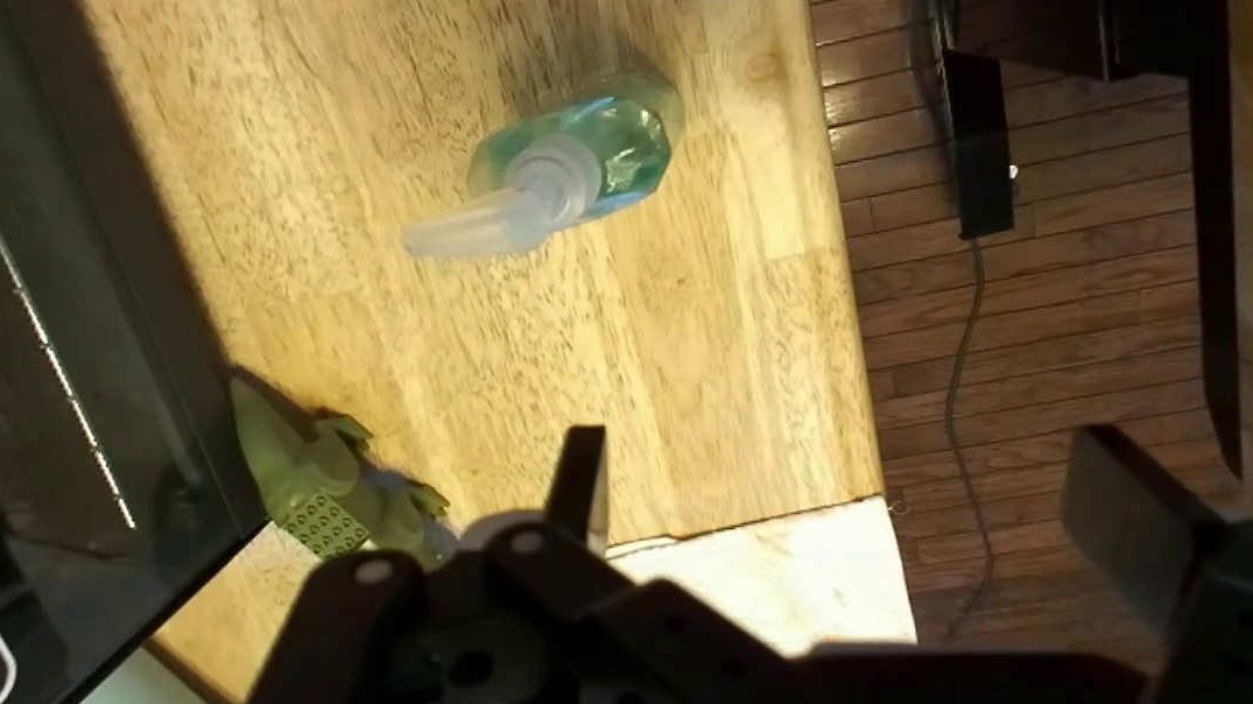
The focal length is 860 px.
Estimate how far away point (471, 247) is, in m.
0.231
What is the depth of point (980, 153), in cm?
113.4
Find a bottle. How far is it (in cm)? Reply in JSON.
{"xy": [572, 162], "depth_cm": 26.3}
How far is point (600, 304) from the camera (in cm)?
42.1
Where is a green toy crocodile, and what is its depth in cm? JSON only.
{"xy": [339, 509], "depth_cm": 41.4}
